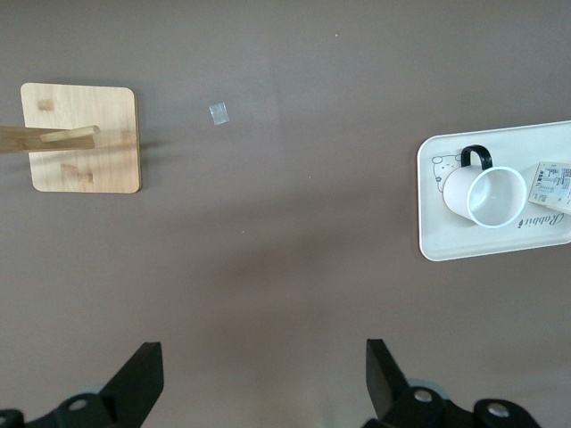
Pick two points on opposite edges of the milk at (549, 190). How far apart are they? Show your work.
Actual size ≈ 8.0 cm
Opposite edges: (549, 162), (549, 208)
Size in pixels = 208 - 162 = 46 px
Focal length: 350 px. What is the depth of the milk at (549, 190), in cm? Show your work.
Depth = focal length · actual size / size in pixels = 350 · 8.0 / 46 = 60.9 cm
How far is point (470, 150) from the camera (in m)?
0.54
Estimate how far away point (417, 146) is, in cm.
57.6
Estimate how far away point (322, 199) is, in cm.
58.2
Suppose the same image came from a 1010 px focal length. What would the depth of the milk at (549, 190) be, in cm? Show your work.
Depth = focal length · actual size / size in pixels = 1010 · 8.0 / 46 = 175.7 cm
